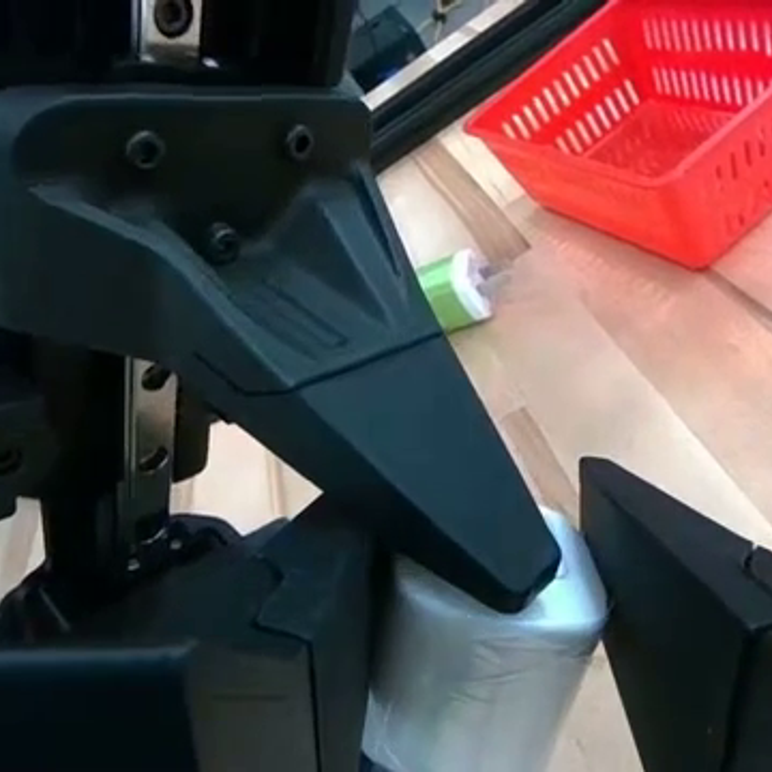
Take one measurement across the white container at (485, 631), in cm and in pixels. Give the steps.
True size ≈ 2.7 cm
Edges: (384, 623), (591, 662)
Size in pixels = sqrt((591 - 384)^2 + (662 - 623)^2) = 211 px
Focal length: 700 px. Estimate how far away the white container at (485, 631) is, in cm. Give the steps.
Distance = focal length * true size / size in pixels = 700 * 2.7 / 211 = 9.0 cm
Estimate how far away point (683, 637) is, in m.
0.070
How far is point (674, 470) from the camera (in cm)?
23.1
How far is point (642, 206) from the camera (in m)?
0.273
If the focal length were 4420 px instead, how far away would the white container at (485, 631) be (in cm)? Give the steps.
Distance = focal length * true size / size in pixels = 4420 * 2.7 / 211 = 56.6 cm
